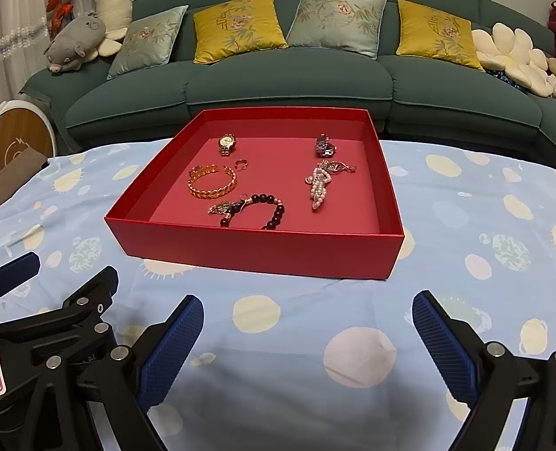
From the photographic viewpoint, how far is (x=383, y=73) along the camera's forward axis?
29.60 inches

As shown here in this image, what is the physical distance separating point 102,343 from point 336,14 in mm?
1292

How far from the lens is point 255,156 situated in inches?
13.57

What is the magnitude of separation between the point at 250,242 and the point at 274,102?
0.734 m

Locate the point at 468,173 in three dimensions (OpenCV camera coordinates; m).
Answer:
(0.251, -0.068, 0.291)

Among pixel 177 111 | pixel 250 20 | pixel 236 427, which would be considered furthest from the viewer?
pixel 250 20

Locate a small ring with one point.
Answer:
(241, 163)

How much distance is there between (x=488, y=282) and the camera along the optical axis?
0.584 feet

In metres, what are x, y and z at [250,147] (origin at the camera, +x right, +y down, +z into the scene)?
(-0.039, -0.108, 0.363)

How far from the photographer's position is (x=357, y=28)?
0.898 meters

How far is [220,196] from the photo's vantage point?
289mm

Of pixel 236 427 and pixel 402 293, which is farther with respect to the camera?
pixel 402 293

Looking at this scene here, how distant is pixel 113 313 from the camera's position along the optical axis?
0.619 ft

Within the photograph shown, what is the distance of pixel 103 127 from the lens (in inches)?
35.85

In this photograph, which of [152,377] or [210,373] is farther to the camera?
[210,373]

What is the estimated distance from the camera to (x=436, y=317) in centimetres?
8.4

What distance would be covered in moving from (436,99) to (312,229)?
2.557ft

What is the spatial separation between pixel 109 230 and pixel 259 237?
0.197 metres
